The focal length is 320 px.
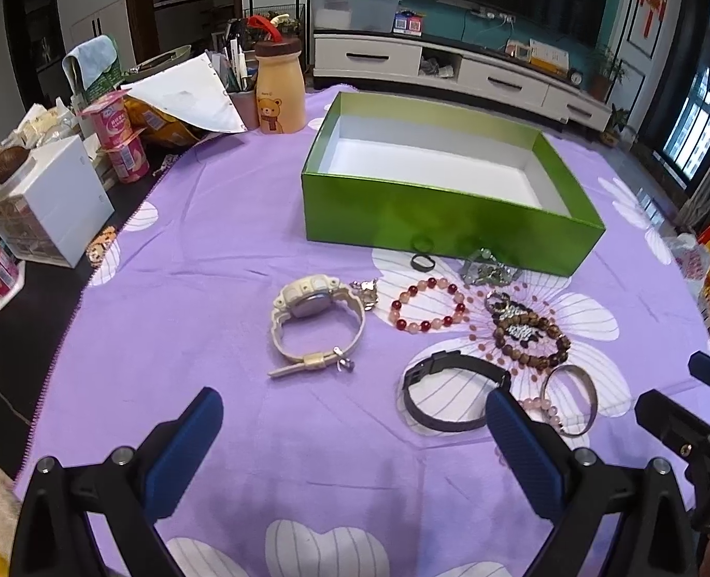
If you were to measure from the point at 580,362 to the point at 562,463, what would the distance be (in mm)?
223

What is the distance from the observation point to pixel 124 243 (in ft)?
0.902

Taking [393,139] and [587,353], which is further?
[393,139]

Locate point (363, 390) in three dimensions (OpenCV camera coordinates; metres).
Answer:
(0.006, 0.069, 0.209)

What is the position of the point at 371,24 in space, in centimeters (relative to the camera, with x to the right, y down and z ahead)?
(9.4, -148.2, 132.7)

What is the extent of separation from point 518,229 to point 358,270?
14.4cm

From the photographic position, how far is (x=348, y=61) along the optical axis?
4.902 feet

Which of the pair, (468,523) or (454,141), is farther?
(454,141)

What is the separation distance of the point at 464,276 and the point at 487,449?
0.148 meters

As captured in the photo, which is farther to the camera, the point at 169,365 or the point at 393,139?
the point at 393,139

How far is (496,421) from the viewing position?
0.098 metres

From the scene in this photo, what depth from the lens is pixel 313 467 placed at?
17.6cm

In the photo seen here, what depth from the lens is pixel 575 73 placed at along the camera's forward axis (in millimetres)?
1420

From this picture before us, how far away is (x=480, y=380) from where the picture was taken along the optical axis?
0.217m

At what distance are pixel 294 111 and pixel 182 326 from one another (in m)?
0.331

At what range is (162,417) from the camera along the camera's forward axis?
183mm

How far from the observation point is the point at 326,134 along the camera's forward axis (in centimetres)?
30.4

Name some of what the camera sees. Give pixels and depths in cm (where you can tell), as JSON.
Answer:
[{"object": "silver bangle", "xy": [571, 399]}, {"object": "empty green box", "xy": [435, 223], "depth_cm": 25.5}, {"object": "red bead bracelet", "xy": [427, 305]}, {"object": "small black ring", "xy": [422, 261]}, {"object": "white drawer box", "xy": [48, 208]}, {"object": "black watch", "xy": [450, 397], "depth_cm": 20.8}]
